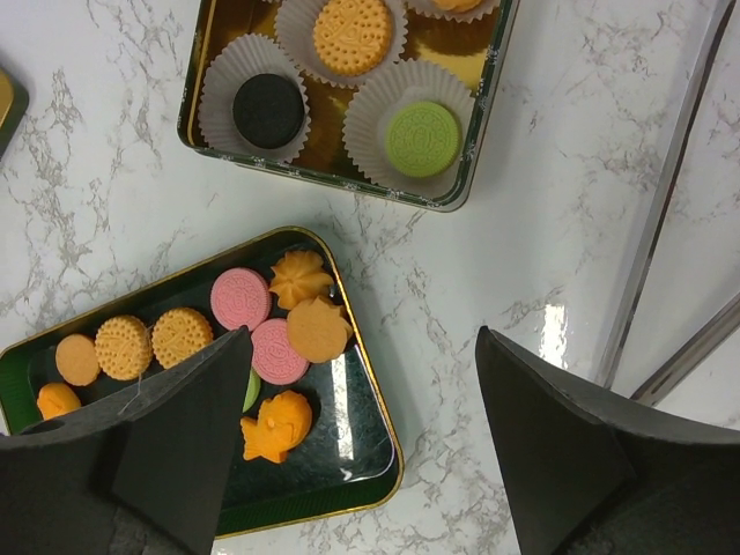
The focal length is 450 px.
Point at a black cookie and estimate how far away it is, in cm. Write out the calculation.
Pixel: (268, 103)
Opposite edges: (268, 74), (268, 148)
Span in the image = 148 - 74 = 74 px
Actual span ≈ 4.6 cm
Distance from the camera = focal length * actual span / span in the image = 450 * 4.6 / 74 = 28.0 cm
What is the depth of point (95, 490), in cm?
6.5
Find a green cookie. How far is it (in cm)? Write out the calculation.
Pixel: (422, 135)
Opposite edges: (422, 102), (422, 177)
Span in the image = 177 - 102 = 75 px
Actual span ≈ 4.3 cm
Distance from the camera = focal length * actual span / span in the image = 450 * 4.3 / 75 = 25.8 cm
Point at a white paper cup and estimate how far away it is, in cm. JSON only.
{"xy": [250, 54], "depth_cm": 28.2}
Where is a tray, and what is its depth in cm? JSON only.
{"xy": [345, 468], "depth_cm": 30.0}
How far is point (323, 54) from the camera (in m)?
0.273
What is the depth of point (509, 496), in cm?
11.6
